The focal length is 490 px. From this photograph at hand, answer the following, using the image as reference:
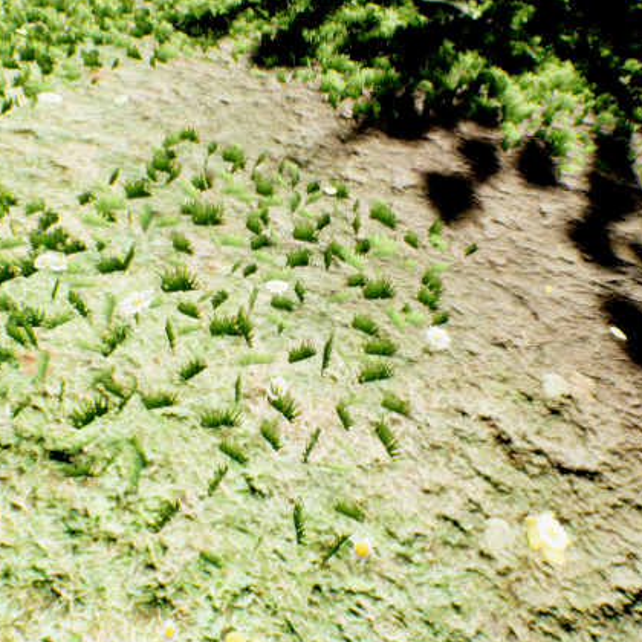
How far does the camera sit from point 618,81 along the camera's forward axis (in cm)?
358

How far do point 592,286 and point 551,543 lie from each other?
1.24 metres

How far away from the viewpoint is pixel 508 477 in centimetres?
137

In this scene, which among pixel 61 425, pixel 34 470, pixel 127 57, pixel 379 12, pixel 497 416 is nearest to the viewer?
pixel 34 470

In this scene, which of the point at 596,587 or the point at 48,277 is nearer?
the point at 596,587

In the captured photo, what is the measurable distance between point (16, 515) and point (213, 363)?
1.95 feet

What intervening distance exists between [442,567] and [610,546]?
1.48ft

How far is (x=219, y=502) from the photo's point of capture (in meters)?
1.21

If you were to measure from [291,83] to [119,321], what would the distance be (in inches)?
82.1

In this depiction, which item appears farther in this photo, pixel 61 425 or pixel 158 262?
pixel 158 262

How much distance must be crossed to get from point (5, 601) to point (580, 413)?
5.08ft

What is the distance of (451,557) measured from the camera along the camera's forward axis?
122 cm

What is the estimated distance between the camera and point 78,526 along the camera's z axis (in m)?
1.12

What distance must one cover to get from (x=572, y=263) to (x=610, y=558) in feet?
4.24

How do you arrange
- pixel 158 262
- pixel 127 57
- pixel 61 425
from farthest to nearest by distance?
pixel 127 57, pixel 158 262, pixel 61 425

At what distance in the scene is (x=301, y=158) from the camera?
2.36 metres

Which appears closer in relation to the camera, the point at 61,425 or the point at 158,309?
the point at 61,425

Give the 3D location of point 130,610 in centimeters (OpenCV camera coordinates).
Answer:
(-40, 59, 104)

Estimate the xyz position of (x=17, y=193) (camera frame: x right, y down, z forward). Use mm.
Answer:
(-1173, -496, 1824)

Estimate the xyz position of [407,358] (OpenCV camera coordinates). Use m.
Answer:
(0.27, 0.11, 1.58)

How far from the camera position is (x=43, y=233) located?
1573 millimetres

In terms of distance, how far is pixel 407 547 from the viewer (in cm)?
122

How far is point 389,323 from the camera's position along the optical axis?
1.66m
